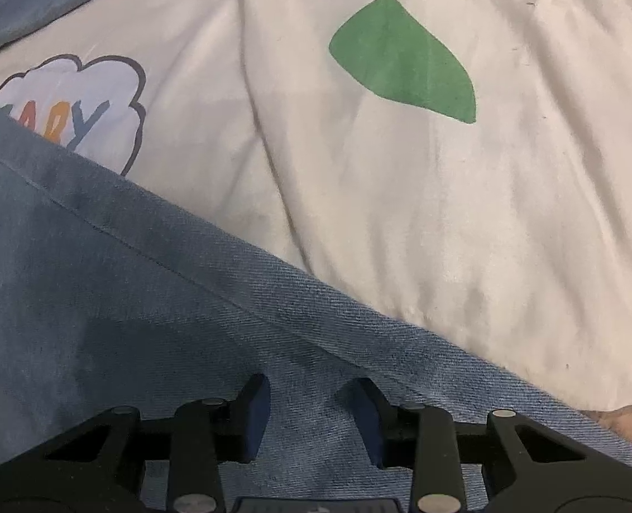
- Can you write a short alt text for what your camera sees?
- A black two-fingered gripper above blue fabric lying across a cream cloth with printed designs.
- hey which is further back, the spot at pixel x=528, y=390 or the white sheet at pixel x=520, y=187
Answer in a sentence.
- For the spot at pixel x=528, y=390 versus the white sheet at pixel x=520, y=187, the deeper object is the white sheet at pixel x=520, y=187.
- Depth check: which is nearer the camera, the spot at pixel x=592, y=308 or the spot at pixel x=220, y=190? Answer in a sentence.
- Of the spot at pixel x=592, y=308 and the spot at pixel x=220, y=190, the camera is closer to the spot at pixel x=592, y=308.
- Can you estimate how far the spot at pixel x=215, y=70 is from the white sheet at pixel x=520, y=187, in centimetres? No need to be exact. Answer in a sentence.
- The straight-line distance between the white sheet at pixel x=520, y=187 and the spot at pixel x=215, y=70 is 15 cm.
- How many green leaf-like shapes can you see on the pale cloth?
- One
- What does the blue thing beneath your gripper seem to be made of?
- Woven fabric
